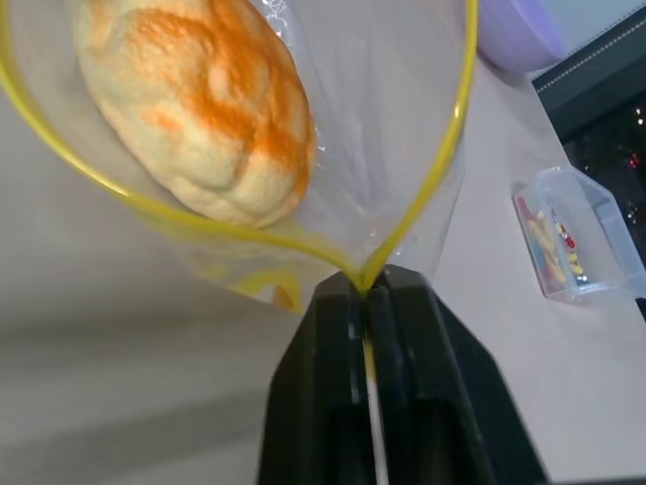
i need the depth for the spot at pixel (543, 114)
53.1 cm
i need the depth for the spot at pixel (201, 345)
13.5 cm
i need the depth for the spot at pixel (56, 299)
11.5 cm
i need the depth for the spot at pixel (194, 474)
11.9 cm
